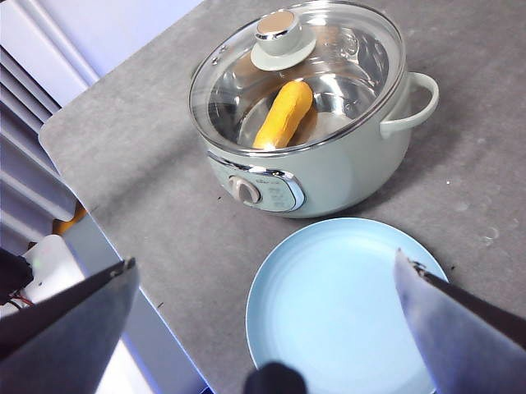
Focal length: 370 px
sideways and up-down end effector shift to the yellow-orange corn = 18mm right, 3mm up
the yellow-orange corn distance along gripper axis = 339mm
